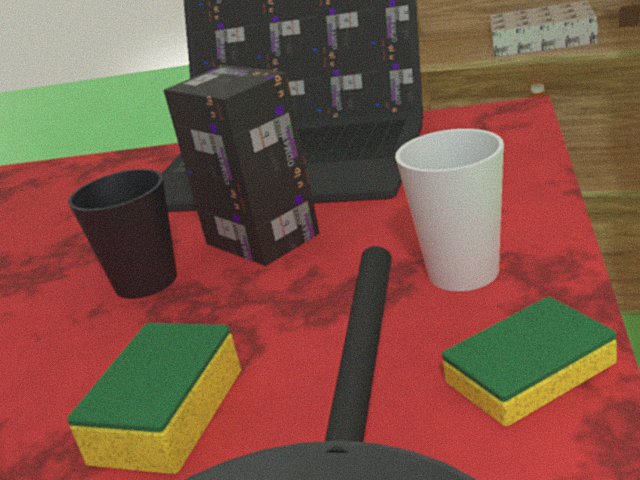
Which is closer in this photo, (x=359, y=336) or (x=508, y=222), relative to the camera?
(x=359, y=336)

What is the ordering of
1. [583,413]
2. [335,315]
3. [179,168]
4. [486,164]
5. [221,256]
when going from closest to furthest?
[583,413] → [486,164] → [335,315] → [221,256] → [179,168]

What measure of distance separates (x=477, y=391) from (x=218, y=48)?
670 millimetres

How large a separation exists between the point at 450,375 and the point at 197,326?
0.184m

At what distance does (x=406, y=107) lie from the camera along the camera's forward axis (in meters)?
0.971

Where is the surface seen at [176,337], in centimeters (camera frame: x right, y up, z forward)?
(-10.2, -6.9, 57.5)

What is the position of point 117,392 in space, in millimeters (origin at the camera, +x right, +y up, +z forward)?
(-132, -100, 529)

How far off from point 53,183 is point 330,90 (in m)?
0.374

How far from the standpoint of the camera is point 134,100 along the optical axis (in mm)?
4557

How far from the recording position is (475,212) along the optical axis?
59.7cm

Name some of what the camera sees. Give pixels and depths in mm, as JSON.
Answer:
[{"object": "cup", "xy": [455, 204], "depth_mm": 592}, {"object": "box", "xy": [244, 161], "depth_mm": 688}]

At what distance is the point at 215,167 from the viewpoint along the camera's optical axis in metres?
0.717

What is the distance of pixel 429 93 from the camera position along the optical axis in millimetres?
2136

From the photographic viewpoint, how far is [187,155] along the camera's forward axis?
0.743 m

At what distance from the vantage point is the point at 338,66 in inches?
39.02

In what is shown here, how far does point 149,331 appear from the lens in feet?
1.934

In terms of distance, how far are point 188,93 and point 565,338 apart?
37.5 centimetres

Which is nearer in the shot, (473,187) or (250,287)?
(473,187)
